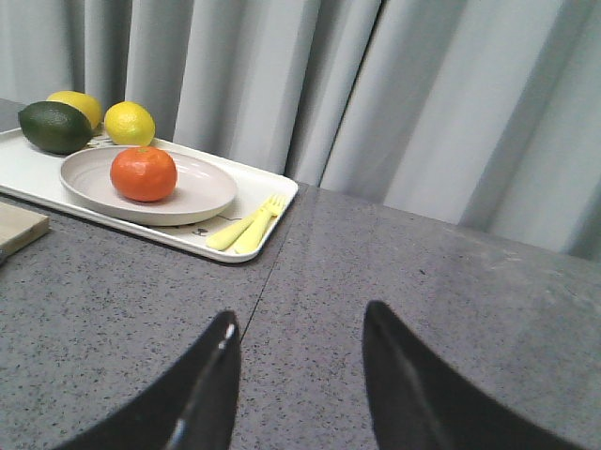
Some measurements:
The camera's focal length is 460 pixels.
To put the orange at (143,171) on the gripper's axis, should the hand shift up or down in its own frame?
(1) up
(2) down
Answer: (2) down
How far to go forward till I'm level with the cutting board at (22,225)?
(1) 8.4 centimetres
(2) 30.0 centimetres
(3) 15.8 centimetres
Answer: (2) 30.0 centimetres
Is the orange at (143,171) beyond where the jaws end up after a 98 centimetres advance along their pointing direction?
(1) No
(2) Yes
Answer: (1) No
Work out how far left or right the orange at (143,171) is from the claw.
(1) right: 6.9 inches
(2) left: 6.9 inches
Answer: (2) left: 6.9 inches
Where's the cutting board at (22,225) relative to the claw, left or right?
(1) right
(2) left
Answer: (2) left
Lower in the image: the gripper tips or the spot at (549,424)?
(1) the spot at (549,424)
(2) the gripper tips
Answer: (1) the spot at (549,424)
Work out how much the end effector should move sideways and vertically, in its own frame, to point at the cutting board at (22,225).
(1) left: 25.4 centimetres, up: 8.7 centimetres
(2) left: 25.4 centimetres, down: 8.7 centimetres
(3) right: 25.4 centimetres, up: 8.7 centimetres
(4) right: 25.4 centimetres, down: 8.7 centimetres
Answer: (2) left: 25.4 centimetres, down: 8.7 centimetres
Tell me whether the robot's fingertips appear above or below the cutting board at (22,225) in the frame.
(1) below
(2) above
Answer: (1) below
